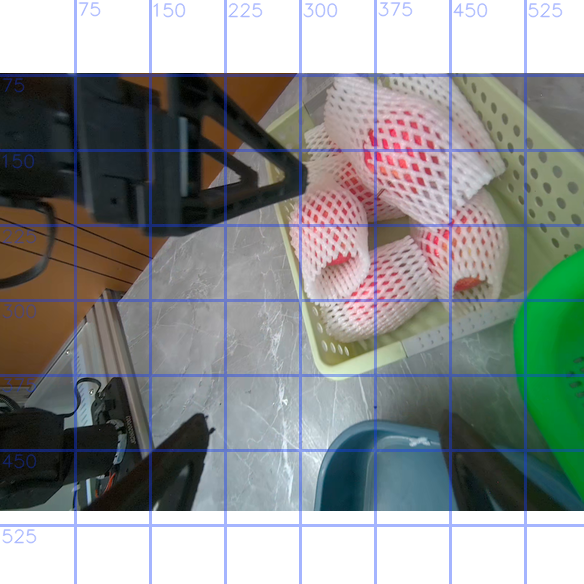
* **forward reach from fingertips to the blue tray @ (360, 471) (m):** 0.066
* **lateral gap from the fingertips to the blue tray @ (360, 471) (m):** 0.032 right
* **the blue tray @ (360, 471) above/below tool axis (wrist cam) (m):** 0.149 down
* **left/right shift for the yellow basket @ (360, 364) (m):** 0.024 right
